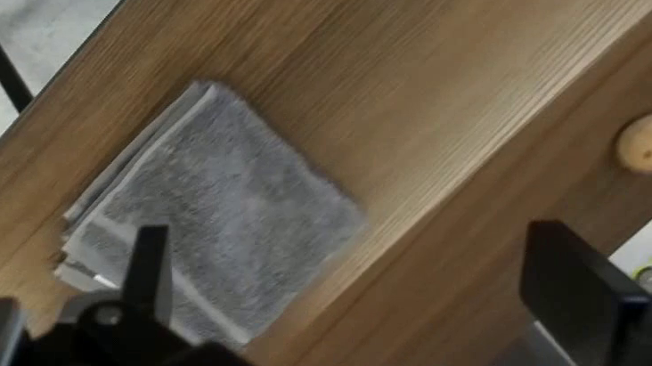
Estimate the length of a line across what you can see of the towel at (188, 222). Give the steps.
Real span ≈ 17.3 cm
Endpoints: (118, 156), (282, 311)
Apparent span = √((282 − 118)² + (311 − 156)²) = 226 px
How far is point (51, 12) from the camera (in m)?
1.084
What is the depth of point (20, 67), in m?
1.106
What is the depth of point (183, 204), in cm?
45.5
